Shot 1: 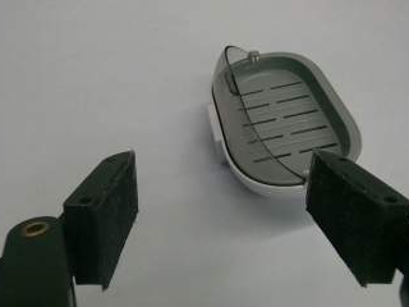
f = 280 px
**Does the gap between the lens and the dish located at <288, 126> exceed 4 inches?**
Yes

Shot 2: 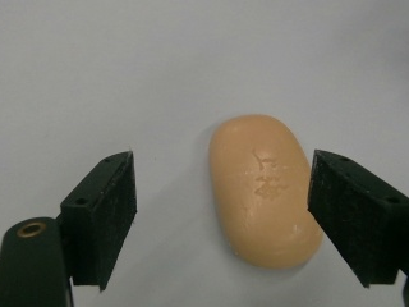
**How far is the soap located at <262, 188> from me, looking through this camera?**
5.9 inches

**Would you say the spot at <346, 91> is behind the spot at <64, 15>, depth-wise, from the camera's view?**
No

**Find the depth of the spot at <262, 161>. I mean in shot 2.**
6.2 inches

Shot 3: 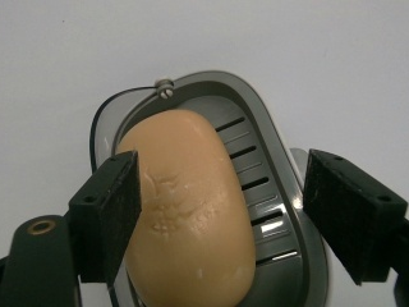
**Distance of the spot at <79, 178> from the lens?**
6.8 inches

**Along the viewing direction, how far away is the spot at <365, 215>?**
2.8 inches

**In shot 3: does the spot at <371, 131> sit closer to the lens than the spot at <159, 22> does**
Yes

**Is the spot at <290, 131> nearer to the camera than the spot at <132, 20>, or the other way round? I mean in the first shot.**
The spot at <290, 131>

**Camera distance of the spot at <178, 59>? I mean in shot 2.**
8.9 inches

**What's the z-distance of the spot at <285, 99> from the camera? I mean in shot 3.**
7.9 inches

